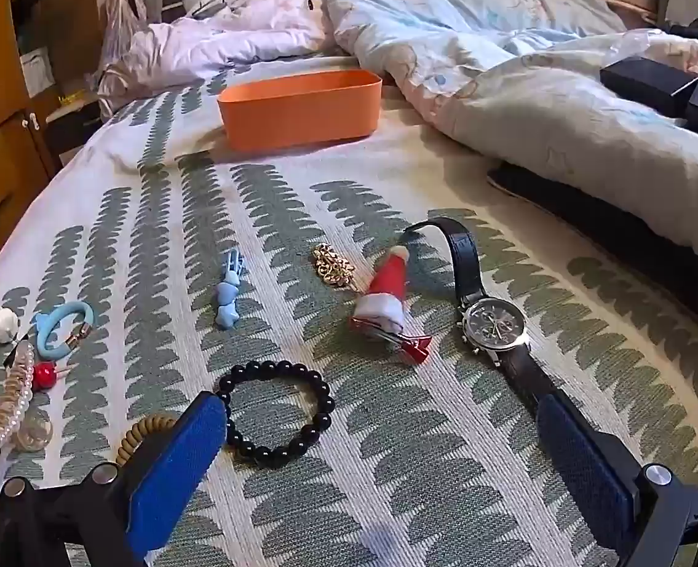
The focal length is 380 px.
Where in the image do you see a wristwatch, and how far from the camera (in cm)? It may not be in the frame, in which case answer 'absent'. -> 491,323, 20.9 cm
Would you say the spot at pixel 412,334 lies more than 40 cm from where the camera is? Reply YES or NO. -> NO.
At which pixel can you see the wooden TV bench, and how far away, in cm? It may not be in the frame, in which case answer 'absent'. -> absent
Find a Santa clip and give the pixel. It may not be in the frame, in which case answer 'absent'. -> 386,299
